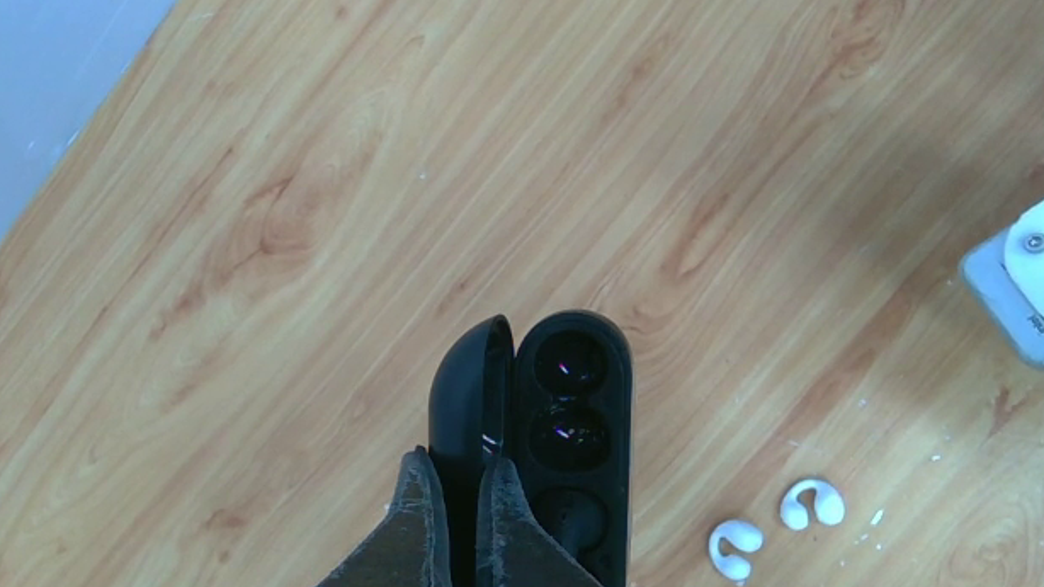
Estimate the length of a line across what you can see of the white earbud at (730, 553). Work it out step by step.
True span ≈ 2.8 cm
Opposite edges: (722, 574), (744, 520)
Span in pixels = sqrt((744 - 722)^2 + (574 - 520)^2) = 58 px
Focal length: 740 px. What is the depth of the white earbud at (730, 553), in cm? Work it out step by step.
Distance from the camera = focal length * true span / span in pixels = 740 * 2.8 / 58 = 35.7 cm
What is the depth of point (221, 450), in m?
0.425
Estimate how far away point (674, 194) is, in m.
0.376
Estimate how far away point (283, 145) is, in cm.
42.9
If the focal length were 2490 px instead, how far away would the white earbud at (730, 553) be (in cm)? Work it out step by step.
Distance from the camera = focal length * true span / span in pixels = 2490 * 2.8 / 58 = 120.2 cm
